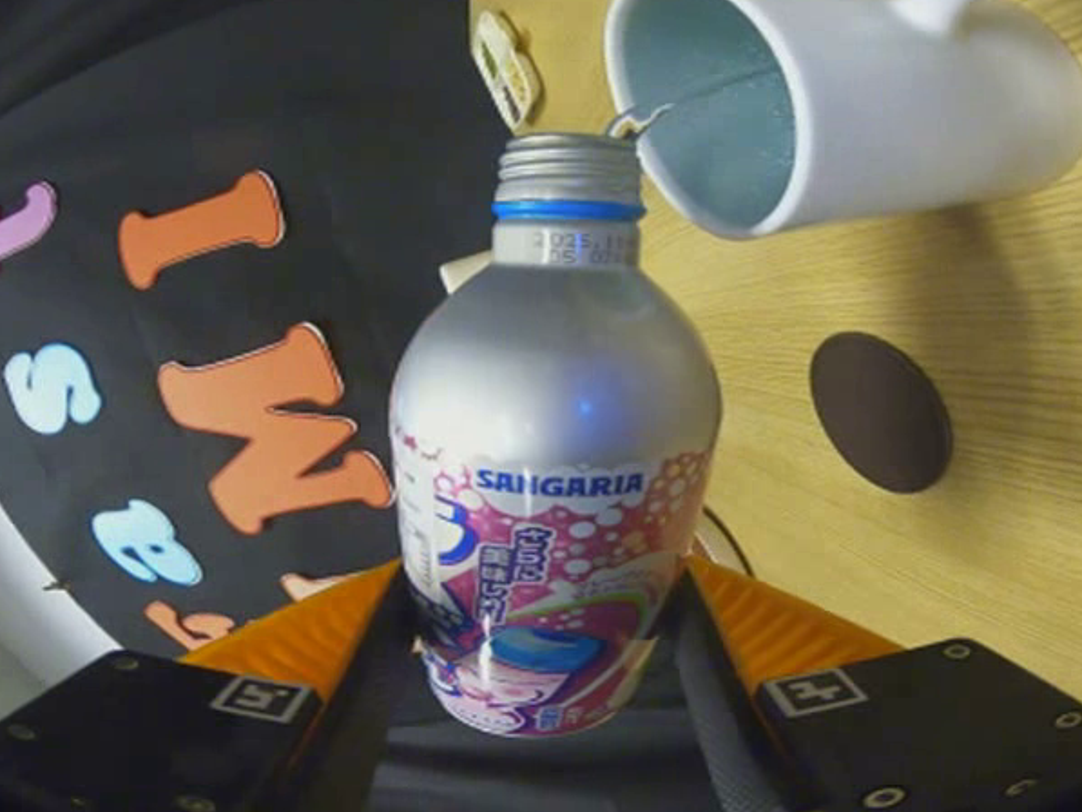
Prompt: When the bottle at pixel (x=557, y=396) is moved to the dark round coaster at pixel (x=879, y=410), does it go right or left in the photo?
[A] left
[B] right
Response: [B]

Prompt: The bottle at pixel (x=557, y=396) doesn't move, so does the dark round coaster at pixel (x=879, y=410) have to travel farther from the camera or closer to the camera to get to it?
[A] farther
[B] closer
Response: [B]

Prompt: Is the gripper opening of 0.1 m wide enough to fit around the bottle at pixel (x=557, y=396)?
[A] No
[B] Yes
Response: [B]

